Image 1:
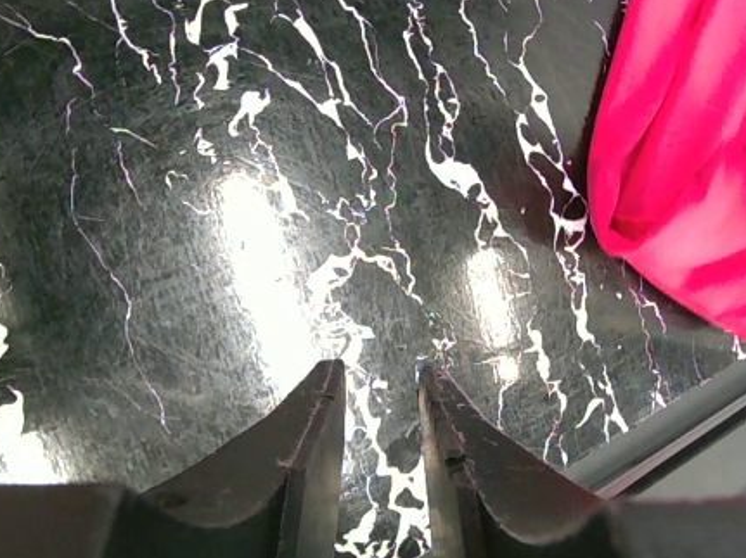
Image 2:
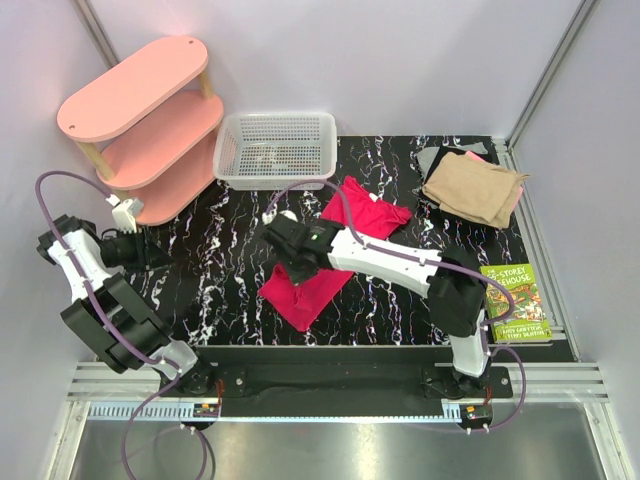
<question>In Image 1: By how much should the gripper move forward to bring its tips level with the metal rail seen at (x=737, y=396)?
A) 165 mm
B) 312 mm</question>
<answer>A)</answer>
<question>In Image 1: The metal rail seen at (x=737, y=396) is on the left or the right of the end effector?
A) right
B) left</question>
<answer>A)</answer>
